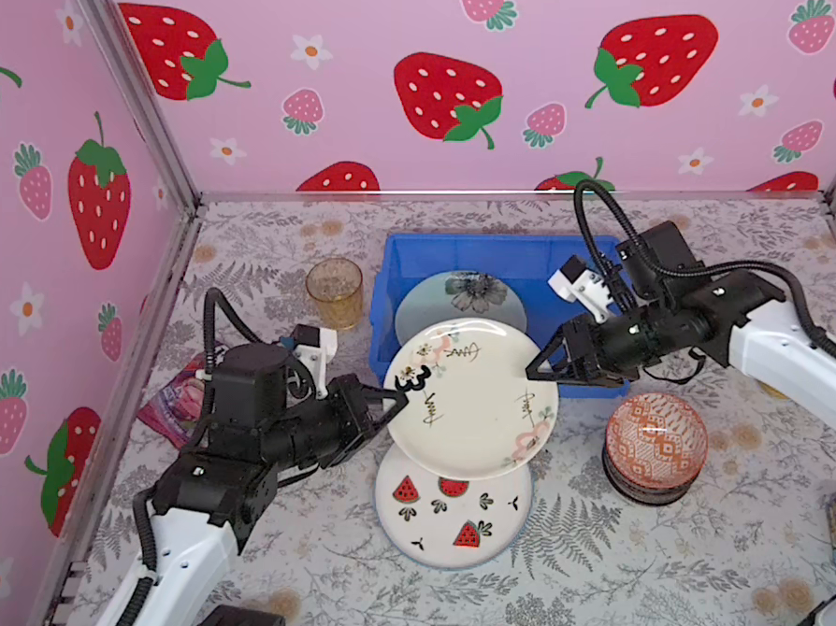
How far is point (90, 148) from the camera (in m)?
0.979
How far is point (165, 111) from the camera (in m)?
1.128
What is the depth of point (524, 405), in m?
0.782
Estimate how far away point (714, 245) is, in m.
1.173
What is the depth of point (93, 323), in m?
0.994
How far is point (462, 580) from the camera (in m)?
0.829
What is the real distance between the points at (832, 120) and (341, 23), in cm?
82.6
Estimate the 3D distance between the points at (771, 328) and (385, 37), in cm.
72.9
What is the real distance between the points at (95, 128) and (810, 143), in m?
1.158
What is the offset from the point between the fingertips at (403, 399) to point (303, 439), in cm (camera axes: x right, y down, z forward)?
-8.4, 1.5, -11.8
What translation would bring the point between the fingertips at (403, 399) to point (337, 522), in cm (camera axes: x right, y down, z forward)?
-9.6, 17.7, 9.4
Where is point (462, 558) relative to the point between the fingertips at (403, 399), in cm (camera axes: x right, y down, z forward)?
6.6, 20.6, 5.5
